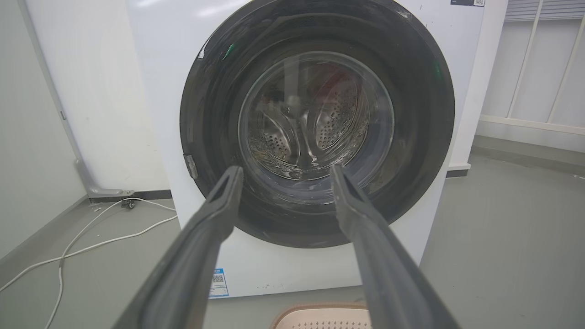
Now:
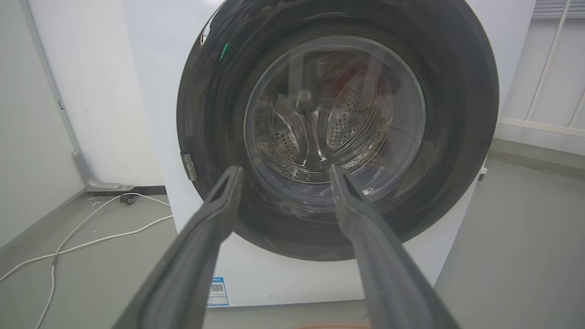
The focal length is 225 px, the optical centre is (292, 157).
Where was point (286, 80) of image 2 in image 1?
[276, 87]
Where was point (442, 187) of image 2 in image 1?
[414, 178]
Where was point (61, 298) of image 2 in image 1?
[69, 297]
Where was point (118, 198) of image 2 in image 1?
[119, 203]
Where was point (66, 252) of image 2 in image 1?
[72, 255]
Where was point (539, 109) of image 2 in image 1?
[519, 106]
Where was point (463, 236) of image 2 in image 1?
[447, 227]
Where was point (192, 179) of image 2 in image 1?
[193, 177]
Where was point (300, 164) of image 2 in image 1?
[292, 164]
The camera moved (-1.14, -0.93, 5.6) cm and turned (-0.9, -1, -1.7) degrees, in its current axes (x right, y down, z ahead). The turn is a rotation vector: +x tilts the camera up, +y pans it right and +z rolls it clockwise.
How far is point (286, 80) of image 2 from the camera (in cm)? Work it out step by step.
Same point in image 1: (276, 87)
Lens distortion: small
Without the rotation = (276, 87) rotated by (0.9, 1, 1.7) degrees = (282, 83)
Disparity in x = 282 - 286 = -4 px, too small to triangulate
Estimated depth: about 37.3 cm
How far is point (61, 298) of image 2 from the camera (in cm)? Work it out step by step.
Same point in image 1: (69, 297)
Lens distortion: too large to triangulate
Estimated depth: about 61.1 cm
